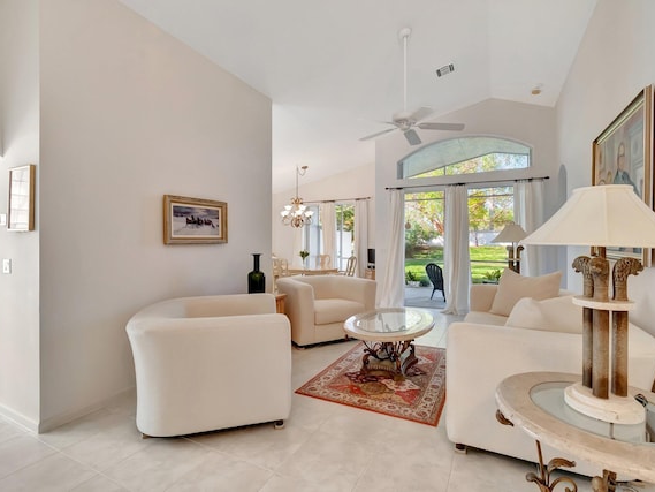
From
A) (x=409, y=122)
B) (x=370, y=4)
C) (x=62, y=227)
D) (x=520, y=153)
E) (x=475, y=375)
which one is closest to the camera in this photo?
(x=475, y=375)

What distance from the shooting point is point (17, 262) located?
2.40m

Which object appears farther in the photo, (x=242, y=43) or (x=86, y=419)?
(x=242, y=43)

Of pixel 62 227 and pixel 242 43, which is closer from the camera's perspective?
pixel 62 227

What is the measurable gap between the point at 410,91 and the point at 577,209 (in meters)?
4.01

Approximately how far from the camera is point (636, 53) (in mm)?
2009

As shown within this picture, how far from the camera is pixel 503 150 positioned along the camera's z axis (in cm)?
553

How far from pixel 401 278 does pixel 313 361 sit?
123 inches

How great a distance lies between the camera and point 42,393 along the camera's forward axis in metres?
2.27

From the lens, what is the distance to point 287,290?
4065 mm

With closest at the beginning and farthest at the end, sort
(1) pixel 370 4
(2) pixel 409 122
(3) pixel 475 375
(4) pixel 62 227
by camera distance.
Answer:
(3) pixel 475 375, (4) pixel 62 227, (1) pixel 370 4, (2) pixel 409 122

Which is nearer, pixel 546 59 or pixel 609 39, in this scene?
pixel 609 39

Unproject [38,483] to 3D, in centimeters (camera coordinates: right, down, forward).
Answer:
(-149, 123, 179)

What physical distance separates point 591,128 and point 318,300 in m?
3.49

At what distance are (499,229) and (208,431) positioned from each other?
17.3 feet

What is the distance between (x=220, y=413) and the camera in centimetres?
213

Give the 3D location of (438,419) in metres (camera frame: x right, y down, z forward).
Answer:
(0.78, 1.22, 2.33)

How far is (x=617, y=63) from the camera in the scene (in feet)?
7.61

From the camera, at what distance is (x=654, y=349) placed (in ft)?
4.83

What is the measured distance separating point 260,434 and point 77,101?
2.62m

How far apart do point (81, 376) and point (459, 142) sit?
5.95 meters

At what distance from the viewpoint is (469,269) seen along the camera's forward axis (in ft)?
18.9

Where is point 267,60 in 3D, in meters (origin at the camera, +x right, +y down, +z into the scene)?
(-0.61, -1.92, 3.50)
